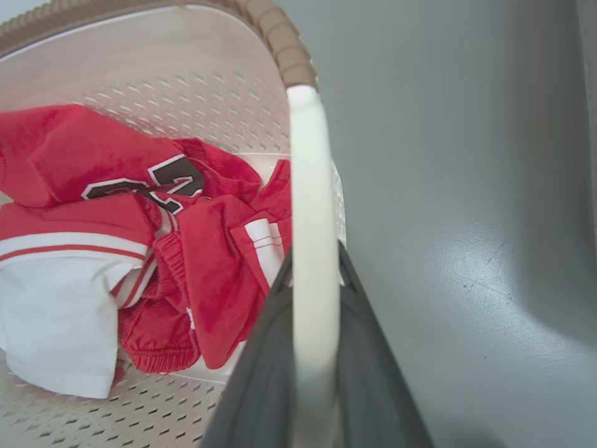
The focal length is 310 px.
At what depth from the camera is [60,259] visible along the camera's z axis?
0.178 meters

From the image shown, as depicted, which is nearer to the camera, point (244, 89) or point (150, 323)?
point (244, 89)

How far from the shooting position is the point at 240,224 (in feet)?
0.609

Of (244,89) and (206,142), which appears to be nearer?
(244,89)

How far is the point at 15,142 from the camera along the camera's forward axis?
0.575 ft

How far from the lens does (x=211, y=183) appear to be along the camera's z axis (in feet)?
0.687

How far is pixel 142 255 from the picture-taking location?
7.35 inches

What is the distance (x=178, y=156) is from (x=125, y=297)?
96 mm

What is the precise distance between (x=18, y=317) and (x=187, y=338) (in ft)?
0.334

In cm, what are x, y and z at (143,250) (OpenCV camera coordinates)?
(-9.4, 1.6, 18.7)

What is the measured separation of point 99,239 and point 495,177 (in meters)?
0.277

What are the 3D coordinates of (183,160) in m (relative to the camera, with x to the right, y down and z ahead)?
(-0.076, -0.042, 0.203)

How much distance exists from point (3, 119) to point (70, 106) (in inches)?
1.62

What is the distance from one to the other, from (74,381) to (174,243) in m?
0.113

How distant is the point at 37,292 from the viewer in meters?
0.179

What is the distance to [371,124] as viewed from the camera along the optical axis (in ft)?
0.813

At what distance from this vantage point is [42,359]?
185 mm

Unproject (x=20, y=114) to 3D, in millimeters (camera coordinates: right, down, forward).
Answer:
(-162, -63, 172)

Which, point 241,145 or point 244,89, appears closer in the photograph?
point 244,89

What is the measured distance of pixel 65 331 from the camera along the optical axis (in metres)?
0.182
